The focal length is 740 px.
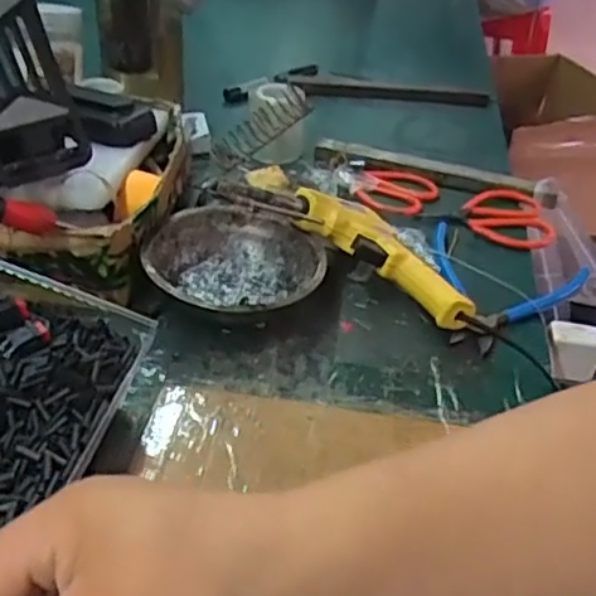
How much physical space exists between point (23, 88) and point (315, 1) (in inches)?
26.54

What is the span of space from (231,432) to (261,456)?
2.5 centimetres

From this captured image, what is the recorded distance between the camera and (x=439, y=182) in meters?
0.696

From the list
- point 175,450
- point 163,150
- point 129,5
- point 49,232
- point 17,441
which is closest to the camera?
point 17,441

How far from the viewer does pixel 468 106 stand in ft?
2.769

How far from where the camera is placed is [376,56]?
0.979 meters

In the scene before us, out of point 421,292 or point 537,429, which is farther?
point 421,292

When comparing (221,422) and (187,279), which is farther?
(187,279)

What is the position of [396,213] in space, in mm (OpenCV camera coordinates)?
(86, -74, 640)

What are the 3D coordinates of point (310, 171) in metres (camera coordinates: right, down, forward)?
(0.013, -0.118, 0.689)

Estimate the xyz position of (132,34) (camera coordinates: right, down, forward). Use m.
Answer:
(-0.155, -0.250, 0.709)

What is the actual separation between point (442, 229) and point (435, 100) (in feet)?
0.952

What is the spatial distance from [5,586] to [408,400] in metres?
0.288

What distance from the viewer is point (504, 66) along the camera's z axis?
1.806 m

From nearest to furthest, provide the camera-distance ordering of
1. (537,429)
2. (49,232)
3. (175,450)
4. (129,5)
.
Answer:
(537,429)
(175,450)
(49,232)
(129,5)

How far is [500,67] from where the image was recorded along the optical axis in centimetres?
180.9

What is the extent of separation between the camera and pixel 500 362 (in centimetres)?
51.3

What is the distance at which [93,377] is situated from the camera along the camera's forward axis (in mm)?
409

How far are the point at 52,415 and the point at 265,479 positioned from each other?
0.123 metres

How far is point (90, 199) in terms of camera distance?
503 mm

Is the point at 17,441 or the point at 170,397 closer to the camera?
the point at 17,441

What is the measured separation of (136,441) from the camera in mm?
450

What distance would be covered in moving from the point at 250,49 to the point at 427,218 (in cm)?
58.0
